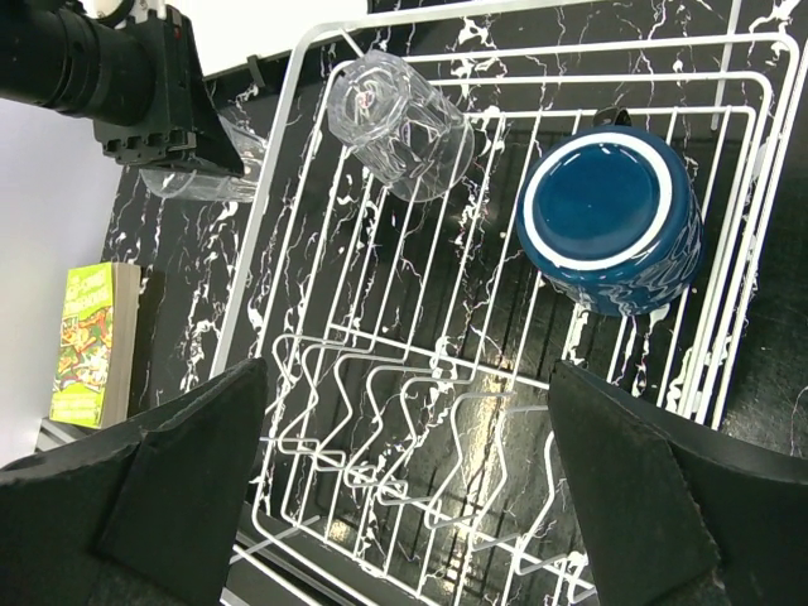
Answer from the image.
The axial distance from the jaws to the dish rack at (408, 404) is twelve centimetres.
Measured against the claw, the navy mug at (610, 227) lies right.
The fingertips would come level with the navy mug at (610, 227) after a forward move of ten centimetres.
